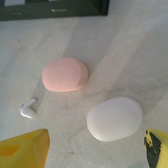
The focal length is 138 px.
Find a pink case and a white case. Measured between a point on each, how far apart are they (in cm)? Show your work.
Pink case: at (65, 74), depth ≈ 16.3 cm
White case: at (114, 119), depth ≈ 13.6 cm
Difference in the image plane ≈ 7.2 cm
Depth difference = 16.3 - 13.6 = 2.7 cm
Distance = sqrt(difference in the image plane^2 + depth difference^2) = sqrt(7.2^2 + 2.7^2) = 7.7 cm
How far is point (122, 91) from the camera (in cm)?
16.1
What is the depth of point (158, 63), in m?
0.15
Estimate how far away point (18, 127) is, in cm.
23.1
